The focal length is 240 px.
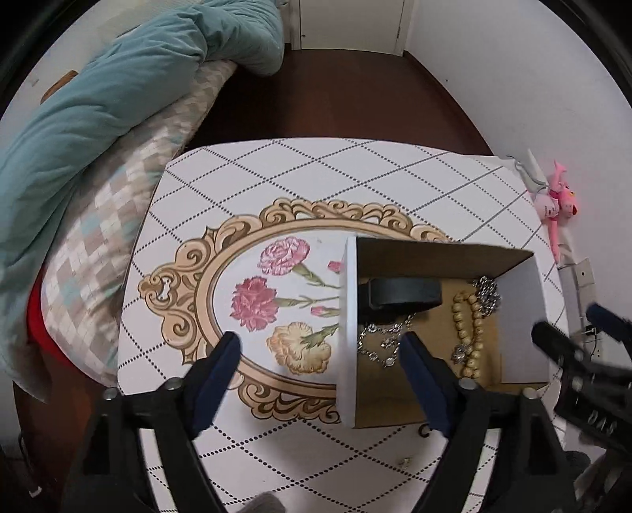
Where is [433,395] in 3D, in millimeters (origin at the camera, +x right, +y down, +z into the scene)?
(42, 47, 73)

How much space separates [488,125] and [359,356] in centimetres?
125.7

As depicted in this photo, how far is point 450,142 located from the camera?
38.11 inches

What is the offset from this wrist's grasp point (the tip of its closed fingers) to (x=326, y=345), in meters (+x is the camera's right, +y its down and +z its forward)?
(0.007, 0.031, 0.068)

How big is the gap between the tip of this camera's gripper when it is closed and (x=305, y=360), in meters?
0.077

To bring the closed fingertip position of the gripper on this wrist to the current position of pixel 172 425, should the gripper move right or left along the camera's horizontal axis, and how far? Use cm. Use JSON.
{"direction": "left", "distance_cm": 4.3}

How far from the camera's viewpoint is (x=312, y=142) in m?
0.285

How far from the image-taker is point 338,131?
3.105 ft

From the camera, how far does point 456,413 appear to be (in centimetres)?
6.0

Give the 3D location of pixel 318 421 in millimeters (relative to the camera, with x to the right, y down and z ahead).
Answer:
(0, 129, 174)

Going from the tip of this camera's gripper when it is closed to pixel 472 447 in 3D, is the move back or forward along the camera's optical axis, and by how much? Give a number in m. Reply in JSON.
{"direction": "back", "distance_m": 0.089}

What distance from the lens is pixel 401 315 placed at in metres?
0.206

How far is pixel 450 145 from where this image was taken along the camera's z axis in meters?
0.958

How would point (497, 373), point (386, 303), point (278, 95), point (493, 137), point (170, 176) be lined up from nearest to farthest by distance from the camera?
point (386, 303) < point (497, 373) < point (170, 176) < point (493, 137) < point (278, 95)

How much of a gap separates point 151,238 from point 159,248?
22mm

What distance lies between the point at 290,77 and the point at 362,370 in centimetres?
161.8

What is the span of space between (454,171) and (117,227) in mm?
459

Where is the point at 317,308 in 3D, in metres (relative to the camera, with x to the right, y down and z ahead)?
(-0.001, 0.035, 0.210)

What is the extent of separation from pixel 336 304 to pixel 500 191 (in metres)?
0.298

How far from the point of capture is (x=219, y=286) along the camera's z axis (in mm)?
216

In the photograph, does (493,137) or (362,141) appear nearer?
(362,141)

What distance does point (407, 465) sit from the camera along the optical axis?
15.5cm

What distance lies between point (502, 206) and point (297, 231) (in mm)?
285

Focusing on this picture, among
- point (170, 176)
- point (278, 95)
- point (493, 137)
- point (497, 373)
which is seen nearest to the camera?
point (497, 373)

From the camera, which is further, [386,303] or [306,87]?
[306,87]

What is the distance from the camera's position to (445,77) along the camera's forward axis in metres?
1.015

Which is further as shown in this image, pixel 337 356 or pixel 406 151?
pixel 406 151
